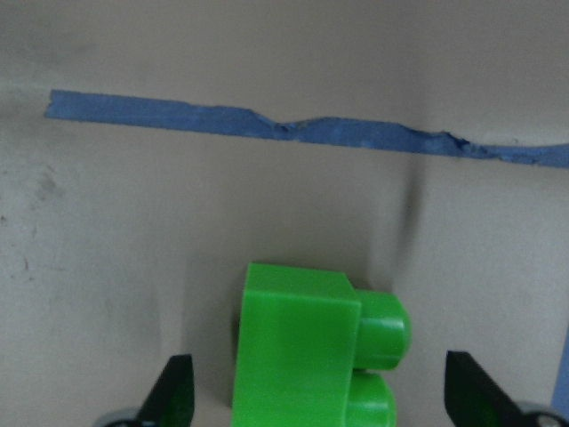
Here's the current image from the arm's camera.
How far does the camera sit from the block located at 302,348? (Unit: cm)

approximately 13.0cm

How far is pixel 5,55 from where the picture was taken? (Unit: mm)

approximately 145mm

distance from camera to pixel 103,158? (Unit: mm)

approximately 152mm

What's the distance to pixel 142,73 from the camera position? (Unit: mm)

approximately 147mm

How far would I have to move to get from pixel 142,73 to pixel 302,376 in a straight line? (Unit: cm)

approximately 11.7cm

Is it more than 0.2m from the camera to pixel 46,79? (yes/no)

no

